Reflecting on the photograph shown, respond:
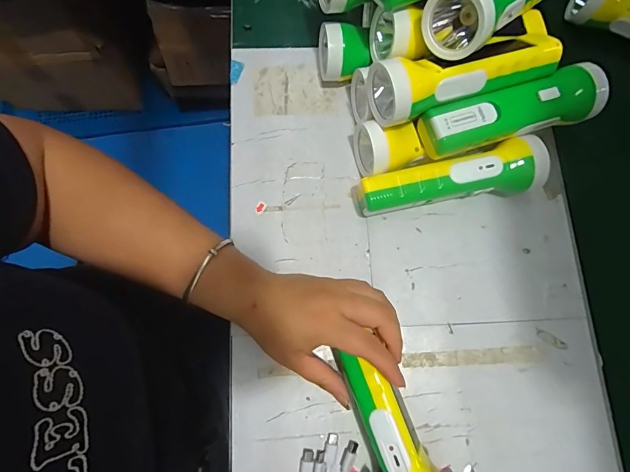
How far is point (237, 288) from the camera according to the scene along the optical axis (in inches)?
11.94

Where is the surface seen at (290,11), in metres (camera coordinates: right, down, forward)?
(-0.027, -0.247, 0.423)

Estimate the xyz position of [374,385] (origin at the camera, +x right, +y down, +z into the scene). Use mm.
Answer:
(46, 116, 298)

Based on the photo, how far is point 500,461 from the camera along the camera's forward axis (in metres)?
0.327

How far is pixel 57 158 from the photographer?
0.279 m

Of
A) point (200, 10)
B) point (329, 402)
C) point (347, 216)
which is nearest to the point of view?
point (329, 402)

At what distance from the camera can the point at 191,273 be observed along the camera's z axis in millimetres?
301

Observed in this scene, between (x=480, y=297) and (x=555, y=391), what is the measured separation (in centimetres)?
10.3

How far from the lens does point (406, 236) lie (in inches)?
14.67

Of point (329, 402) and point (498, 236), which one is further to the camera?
point (498, 236)

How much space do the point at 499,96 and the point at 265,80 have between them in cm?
22.6

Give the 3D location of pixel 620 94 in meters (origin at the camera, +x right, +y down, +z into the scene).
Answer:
(0.396, -0.184, 0.498)

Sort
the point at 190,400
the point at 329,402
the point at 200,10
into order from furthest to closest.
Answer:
the point at 200,10 → the point at 329,402 → the point at 190,400

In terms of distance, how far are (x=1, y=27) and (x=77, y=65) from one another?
0.161 metres

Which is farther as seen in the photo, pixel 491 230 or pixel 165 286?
pixel 491 230

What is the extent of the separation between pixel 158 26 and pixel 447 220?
2.440 feet

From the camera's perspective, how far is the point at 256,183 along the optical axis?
379 millimetres

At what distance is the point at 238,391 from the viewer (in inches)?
13.01

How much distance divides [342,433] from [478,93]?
0.314 meters

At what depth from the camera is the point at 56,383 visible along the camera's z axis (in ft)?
0.602

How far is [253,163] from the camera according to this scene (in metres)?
0.382

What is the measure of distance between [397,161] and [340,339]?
16.8 cm
